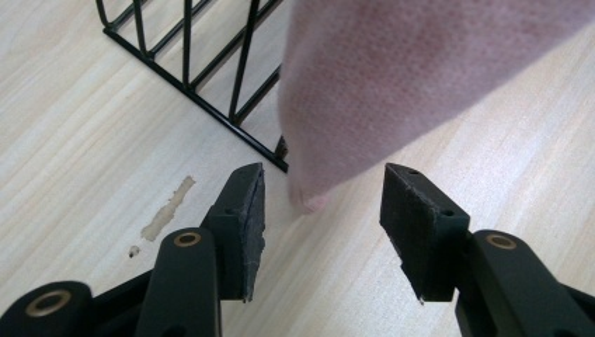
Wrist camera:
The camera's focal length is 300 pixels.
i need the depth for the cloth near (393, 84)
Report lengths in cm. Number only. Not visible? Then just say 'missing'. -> 6.0
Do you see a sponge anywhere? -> No.
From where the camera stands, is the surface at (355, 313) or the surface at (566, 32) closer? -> surface at (566, 32)
